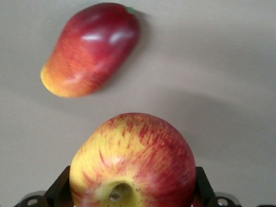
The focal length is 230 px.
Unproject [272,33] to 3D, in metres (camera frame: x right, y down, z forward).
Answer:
(0.135, -0.071, 0.222)

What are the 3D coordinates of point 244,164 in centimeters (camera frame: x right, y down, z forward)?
(12.8, 7.4, 27.4)

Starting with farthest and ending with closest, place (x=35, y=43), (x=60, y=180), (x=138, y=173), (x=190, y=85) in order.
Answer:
(x=35, y=43), (x=190, y=85), (x=60, y=180), (x=138, y=173)

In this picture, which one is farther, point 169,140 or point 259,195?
point 259,195

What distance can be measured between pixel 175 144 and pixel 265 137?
183 mm

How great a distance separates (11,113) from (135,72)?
0.600 feet

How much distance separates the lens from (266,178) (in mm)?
274

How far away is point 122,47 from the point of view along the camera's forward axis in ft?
0.70

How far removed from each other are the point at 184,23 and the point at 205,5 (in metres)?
0.03

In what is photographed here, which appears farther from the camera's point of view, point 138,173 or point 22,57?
point 22,57

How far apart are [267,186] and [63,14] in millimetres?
316

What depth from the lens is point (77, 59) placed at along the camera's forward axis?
212 millimetres

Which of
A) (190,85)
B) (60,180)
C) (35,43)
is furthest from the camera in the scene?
(35,43)

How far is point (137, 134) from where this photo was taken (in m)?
0.12

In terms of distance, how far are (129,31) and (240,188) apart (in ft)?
0.77

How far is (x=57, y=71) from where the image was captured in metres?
0.22

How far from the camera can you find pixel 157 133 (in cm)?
12.5

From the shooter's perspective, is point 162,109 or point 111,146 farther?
point 162,109

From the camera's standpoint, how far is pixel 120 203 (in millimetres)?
124

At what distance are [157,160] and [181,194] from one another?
22mm

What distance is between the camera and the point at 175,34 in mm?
242

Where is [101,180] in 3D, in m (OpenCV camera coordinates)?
(-0.019, 0.039, 0.120)

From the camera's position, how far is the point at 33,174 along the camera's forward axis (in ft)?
1.14
